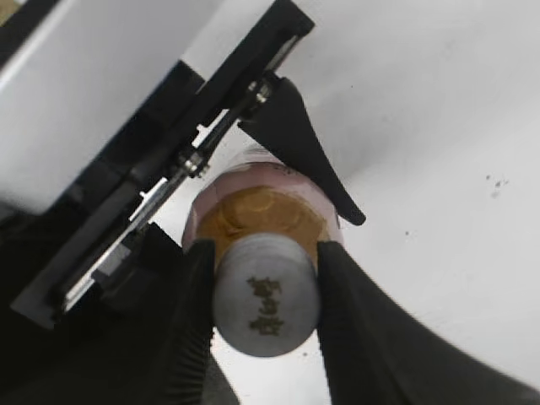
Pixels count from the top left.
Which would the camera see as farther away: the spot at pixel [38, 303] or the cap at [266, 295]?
the spot at pixel [38, 303]
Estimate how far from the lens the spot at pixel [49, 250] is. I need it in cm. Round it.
16 cm
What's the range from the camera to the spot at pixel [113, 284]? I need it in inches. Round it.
6 in
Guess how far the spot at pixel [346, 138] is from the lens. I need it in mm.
310 mm
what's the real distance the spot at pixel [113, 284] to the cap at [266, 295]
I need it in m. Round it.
0.08 m
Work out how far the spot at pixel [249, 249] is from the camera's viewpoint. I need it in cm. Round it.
10 cm
